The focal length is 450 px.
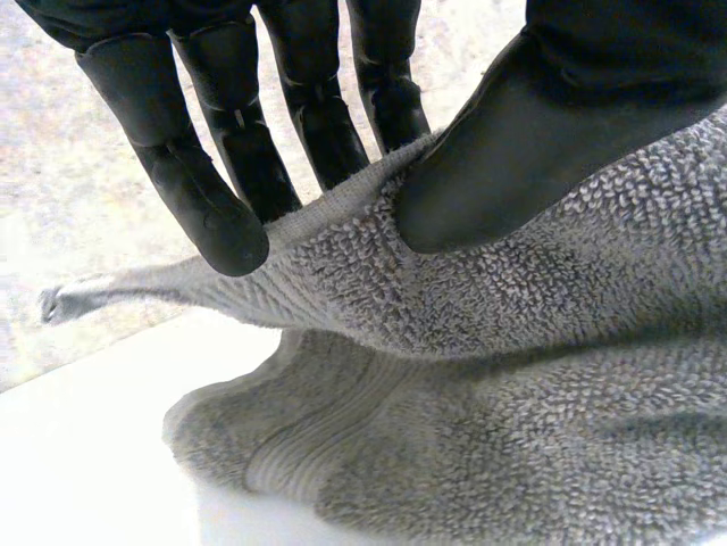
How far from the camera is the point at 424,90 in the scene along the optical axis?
660mm

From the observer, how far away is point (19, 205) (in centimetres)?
50.2

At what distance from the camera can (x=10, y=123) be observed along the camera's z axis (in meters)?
0.487

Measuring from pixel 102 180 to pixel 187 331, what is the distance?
0.703 feet

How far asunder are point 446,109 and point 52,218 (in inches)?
21.63

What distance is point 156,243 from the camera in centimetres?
56.0

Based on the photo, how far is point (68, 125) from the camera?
1.662ft

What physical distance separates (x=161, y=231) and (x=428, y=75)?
1.436ft

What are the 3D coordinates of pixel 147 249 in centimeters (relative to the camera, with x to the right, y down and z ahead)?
(-27.3, -3.4, 55.7)

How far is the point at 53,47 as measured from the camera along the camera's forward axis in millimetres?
490

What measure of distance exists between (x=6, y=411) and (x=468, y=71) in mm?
728

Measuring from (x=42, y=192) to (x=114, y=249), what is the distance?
0.315 feet

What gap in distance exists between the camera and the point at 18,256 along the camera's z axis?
50.9 centimetres

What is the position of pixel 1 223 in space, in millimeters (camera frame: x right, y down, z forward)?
(-409, -60, 498)

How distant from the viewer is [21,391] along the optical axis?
49.5 cm

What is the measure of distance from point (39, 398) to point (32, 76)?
0.348m

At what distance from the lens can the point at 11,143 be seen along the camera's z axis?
49.0 centimetres

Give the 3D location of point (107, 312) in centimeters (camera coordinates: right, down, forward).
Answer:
(-32.0, 4.4, 55.1)
